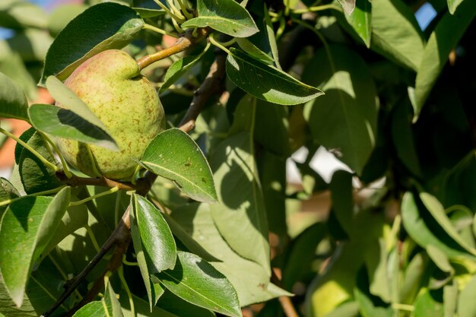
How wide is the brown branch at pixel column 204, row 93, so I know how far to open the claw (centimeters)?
approx. 1.0 centimeters
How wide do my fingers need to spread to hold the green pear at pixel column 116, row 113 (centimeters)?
approx. 7.4 centimeters
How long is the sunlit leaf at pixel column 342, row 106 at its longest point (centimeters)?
approx. 9.4 centimeters
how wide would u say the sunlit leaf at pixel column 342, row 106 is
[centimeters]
approx. 5.2 centimeters
